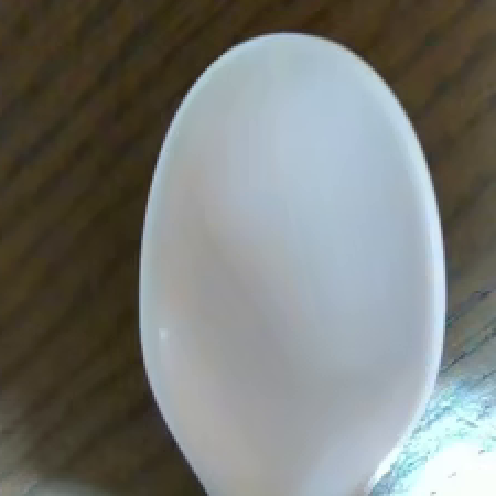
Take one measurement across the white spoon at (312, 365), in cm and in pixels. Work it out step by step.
Physical span ≈ 3.3 cm
Edges: (146, 365), (437, 365)
Span in pixels = 437 - 146 = 291 px
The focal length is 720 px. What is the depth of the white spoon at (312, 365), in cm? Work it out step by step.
Distance = focal length * physical span / span in pixels = 720 * 3.3 / 291 = 8.2 cm
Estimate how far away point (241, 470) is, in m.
0.085
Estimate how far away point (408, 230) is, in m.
0.077
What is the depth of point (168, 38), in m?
0.074
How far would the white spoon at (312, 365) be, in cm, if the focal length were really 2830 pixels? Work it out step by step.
Distance = focal length * physical span / span in pixels = 2830 * 3.3 / 291 = 32.1 cm
